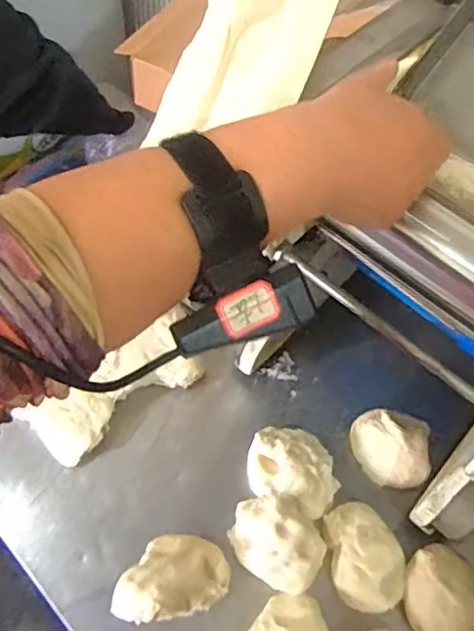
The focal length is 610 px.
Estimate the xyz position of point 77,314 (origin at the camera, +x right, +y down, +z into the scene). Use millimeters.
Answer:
(-65, -2, 251)

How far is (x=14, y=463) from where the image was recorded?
63.4 centimetres

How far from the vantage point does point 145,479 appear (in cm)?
62.2

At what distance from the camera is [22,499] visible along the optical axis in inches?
24.02

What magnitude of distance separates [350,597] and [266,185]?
427 mm

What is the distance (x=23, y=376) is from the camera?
0.833ft

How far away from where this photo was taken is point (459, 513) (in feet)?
1.82

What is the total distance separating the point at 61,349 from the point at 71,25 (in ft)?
3.94

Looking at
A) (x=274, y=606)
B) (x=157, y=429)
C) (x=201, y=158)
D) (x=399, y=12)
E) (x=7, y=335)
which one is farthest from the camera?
(x=157, y=429)

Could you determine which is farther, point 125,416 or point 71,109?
point 71,109

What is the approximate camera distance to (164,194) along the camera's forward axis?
0.27 metres

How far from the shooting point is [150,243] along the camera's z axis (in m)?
0.26

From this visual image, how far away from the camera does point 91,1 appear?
122.9 centimetres

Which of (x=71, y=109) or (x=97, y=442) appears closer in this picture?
(x=97, y=442)

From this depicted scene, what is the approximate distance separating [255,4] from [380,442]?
1.390 feet

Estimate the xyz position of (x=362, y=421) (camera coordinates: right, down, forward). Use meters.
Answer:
(0.126, 0.104, 0.641)

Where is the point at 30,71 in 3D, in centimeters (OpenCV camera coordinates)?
(-34.5, -40.9, 97.7)

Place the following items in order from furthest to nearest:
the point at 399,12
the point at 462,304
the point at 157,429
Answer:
the point at 157,429
the point at 399,12
the point at 462,304

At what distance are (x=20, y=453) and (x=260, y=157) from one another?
0.48 m

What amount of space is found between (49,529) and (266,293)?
1.354 ft

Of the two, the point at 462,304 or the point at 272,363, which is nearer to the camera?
the point at 462,304

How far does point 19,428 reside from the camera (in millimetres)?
641

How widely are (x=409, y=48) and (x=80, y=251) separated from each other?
0.30 m
